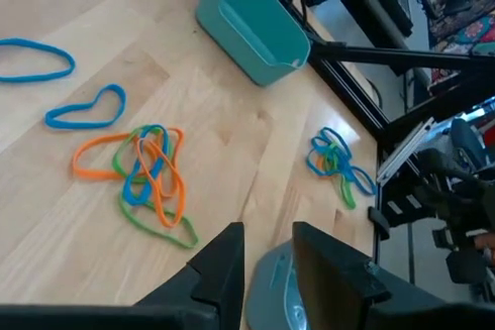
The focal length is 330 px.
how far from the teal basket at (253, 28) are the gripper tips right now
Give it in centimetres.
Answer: 44.4 centimeters
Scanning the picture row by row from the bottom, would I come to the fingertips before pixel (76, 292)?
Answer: no
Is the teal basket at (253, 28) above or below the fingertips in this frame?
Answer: above
